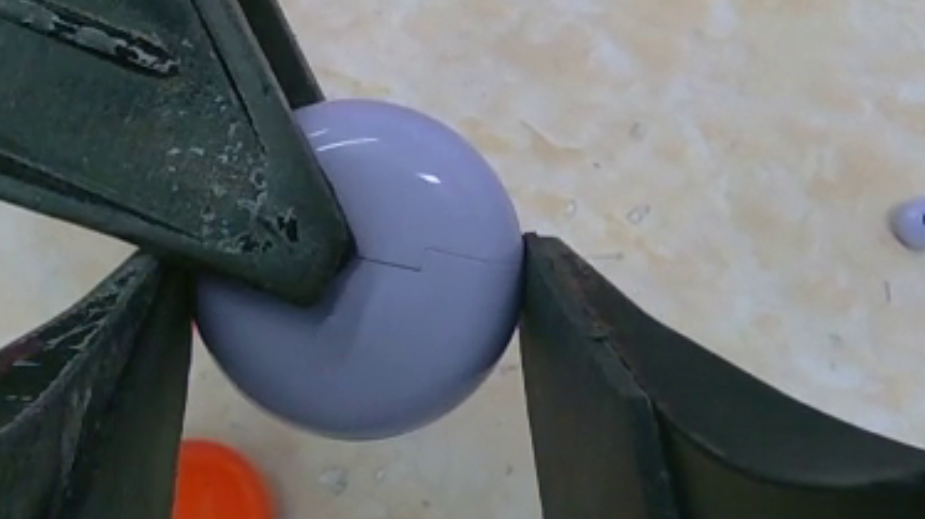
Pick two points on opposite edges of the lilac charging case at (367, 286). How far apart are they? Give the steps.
Physical size ≈ 4.6 cm
Opposite edges: (290, 420), (457, 134)
Size in the image = √((457 − 290)² + (420 − 134)²) = 331 px
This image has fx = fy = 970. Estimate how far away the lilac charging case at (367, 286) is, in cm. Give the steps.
Distance = focal length × physical size ÷ size in the image = 970 × 4.6 ÷ 331 = 13.5 cm
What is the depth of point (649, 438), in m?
0.083
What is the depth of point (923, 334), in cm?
33.5
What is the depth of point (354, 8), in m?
0.413
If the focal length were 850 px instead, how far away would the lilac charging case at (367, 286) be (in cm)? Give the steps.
Distance = focal length × physical size ÷ size in the image = 850 × 4.6 ÷ 331 = 11.8 cm
